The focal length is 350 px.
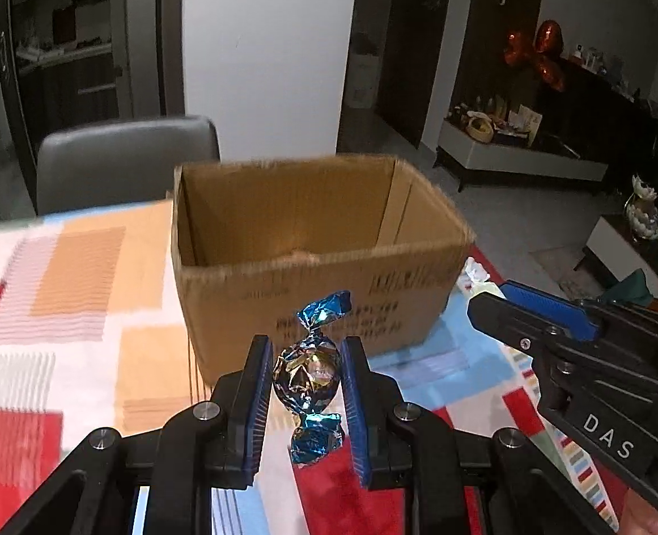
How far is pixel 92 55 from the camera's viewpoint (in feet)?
6.783

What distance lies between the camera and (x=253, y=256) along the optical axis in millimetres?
392

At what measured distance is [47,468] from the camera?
0.646 feet

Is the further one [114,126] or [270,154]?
[270,154]

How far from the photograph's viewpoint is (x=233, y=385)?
0.290 ft

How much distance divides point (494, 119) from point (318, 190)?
2307 mm

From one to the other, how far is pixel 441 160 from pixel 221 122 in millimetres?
1794

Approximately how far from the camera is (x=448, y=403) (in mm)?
318

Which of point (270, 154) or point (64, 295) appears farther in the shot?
point (270, 154)

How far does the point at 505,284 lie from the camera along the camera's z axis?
0.169m

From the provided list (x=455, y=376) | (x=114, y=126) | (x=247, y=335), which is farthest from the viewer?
(x=114, y=126)

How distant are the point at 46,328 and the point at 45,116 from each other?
331.9 cm

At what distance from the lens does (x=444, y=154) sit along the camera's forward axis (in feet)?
7.748

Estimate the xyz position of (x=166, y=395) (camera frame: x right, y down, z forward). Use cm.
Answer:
(-15.1, 12.2, 28.7)

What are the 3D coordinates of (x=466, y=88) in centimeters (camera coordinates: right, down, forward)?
(99.9, -125.2, 210.9)

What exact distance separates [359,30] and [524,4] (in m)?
1.761

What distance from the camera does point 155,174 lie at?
53.8cm

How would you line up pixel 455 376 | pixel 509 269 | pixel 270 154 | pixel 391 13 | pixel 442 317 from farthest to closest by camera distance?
1. pixel 391 13
2. pixel 509 269
3. pixel 270 154
4. pixel 442 317
5. pixel 455 376

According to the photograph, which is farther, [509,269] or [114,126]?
[509,269]

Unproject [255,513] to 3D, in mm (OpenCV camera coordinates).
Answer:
(-55, 196, 223)

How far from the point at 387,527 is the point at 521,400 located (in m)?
0.202

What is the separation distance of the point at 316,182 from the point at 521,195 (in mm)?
2586

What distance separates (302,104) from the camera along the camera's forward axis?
1.212 meters
